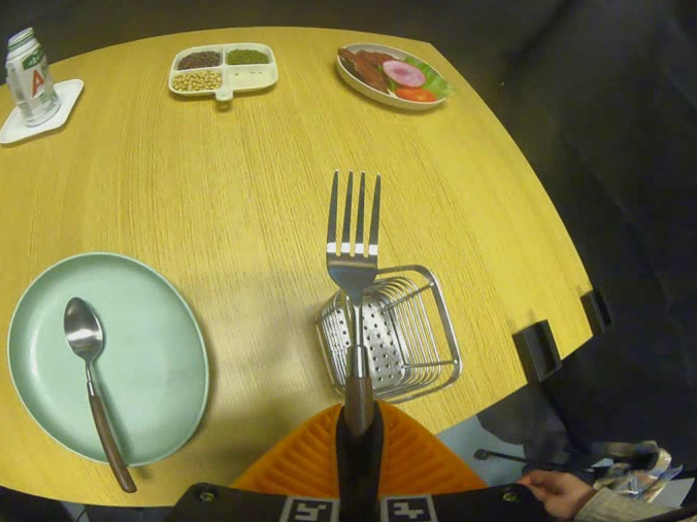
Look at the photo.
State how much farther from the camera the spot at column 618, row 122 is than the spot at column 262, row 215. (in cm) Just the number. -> 16
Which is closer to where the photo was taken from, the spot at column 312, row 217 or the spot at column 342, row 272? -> spot at column 342, row 272
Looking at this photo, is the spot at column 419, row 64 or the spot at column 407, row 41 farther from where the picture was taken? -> spot at column 407, row 41
